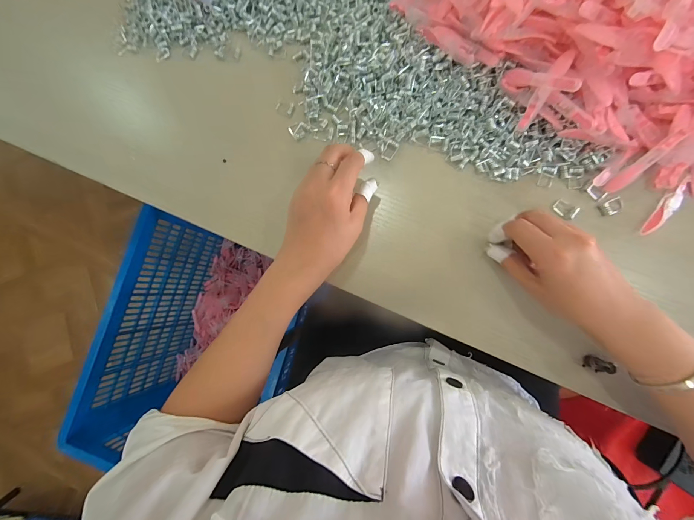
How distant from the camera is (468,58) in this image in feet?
1.016

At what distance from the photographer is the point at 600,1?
258 mm

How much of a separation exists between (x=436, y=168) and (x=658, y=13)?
20.5cm

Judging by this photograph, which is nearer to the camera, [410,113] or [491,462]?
[491,462]

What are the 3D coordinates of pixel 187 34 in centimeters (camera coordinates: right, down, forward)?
(-20.7, -29.3, 38.8)

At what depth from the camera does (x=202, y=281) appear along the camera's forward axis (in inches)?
41.50

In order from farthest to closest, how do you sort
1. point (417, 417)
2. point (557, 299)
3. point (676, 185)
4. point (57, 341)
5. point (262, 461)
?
point (57, 341), point (676, 185), point (557, 299), point (417, 417), point (262, 461)

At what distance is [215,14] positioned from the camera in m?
0.385

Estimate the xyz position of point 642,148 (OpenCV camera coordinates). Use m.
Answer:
(0.308, -0.116, 0.311)

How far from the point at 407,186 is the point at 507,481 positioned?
0.278m

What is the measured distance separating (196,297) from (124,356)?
27.6 centimetres

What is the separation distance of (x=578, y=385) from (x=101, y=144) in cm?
65.4

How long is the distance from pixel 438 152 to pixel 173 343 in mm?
1025

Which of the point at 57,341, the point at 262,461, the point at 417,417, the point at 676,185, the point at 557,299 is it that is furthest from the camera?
the point at 57,341

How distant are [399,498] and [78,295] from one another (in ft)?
4.799

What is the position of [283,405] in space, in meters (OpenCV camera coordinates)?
(-0.052, 0.119, 0.245)

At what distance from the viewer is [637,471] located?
515mm

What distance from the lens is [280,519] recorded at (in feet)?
0.563

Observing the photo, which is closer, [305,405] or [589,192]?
[305,405]

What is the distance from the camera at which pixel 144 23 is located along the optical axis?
0.394 metres

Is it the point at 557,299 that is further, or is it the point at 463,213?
the point at 463,213

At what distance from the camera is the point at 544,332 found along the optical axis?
310 mm

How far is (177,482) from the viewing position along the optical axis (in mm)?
195
